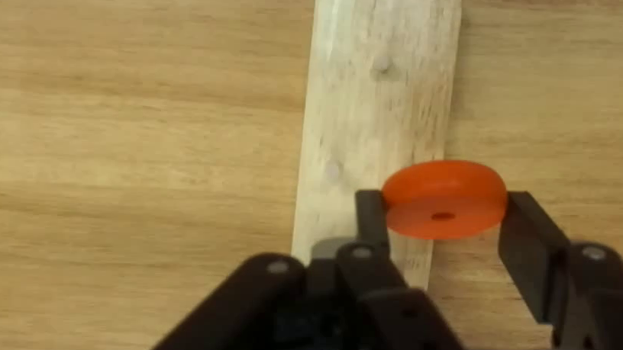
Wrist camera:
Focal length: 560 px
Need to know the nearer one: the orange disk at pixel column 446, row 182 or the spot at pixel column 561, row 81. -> the orange disk at pixel column 446, row 182
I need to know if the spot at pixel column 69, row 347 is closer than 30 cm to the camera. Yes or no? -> yes
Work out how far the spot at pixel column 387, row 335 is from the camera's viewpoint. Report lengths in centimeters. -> 9.1 cm
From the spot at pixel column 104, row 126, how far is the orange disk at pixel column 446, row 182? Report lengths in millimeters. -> 139 mm
